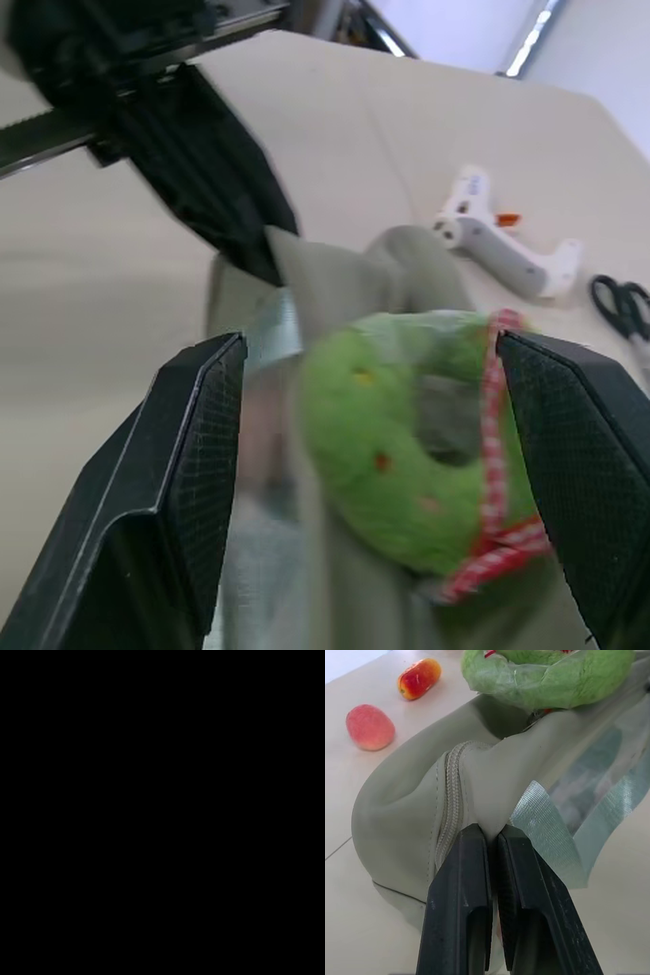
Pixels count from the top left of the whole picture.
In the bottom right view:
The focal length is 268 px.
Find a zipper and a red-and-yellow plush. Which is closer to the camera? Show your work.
Zipper: pixel (449, 805), depth ≈ 10.5 cm
Red-and-yellow plush: pixel (418, 676), depth ≈ 44.7 cm
Compare the depths: 10.5 < 44.7
Closer: zipper
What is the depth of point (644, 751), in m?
0.20
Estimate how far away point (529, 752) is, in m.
0.10
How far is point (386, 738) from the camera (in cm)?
37.1
